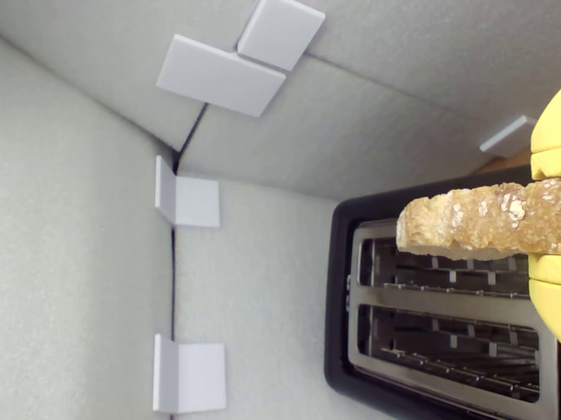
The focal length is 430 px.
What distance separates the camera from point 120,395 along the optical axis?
396mm

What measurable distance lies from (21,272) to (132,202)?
0.16 metres

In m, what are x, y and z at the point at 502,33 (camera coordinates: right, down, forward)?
(0.212, -0.169, 0.414)

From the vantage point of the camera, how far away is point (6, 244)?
13.55 inches

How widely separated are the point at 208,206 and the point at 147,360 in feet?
0.75

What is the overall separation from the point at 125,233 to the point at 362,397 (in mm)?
307

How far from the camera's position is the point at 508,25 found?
0.41 meters

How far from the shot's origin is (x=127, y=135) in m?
0.52

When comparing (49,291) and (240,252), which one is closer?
(49,291)

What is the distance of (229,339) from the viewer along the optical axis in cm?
54.8

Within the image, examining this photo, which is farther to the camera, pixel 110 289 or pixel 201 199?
pixel 201 199

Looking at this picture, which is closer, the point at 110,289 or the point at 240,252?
the point at 110,289

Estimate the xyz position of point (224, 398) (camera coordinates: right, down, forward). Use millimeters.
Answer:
(-66, 222, 510)

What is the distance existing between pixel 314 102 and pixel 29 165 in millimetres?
293

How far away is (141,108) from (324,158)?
0.24 metres

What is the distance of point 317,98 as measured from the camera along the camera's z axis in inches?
19.43

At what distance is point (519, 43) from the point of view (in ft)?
1.39

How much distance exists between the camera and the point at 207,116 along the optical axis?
52.4 cm

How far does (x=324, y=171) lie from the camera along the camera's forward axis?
0.64 m

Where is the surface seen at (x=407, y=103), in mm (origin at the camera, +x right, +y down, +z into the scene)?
(146, -123, 501)

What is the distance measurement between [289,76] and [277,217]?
0.25m
